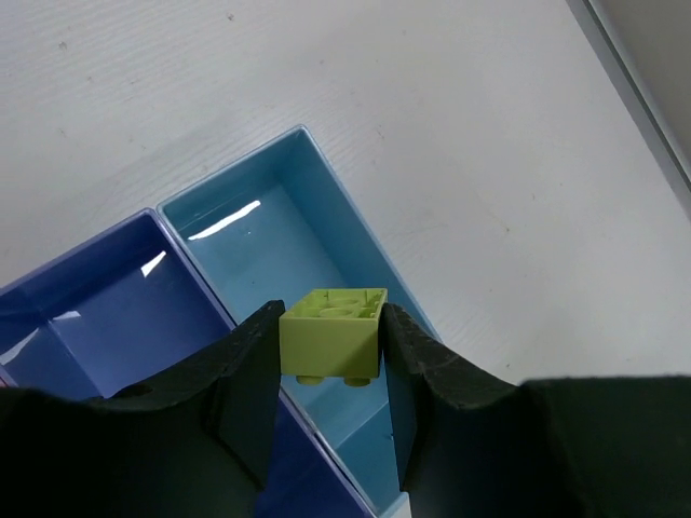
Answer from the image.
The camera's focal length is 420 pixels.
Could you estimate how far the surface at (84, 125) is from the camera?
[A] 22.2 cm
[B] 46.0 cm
[A] 22.2 cm
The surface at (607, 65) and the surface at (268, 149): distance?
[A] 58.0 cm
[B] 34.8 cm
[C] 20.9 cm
[B] 34.8 cm
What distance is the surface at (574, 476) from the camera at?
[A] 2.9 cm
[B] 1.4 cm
[A] 2.9 cm
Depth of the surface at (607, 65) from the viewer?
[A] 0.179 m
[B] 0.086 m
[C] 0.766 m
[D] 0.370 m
[D] 0.370 m
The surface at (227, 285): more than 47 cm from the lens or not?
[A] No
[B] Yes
[A] No
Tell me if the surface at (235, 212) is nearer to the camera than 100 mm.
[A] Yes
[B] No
[B] No
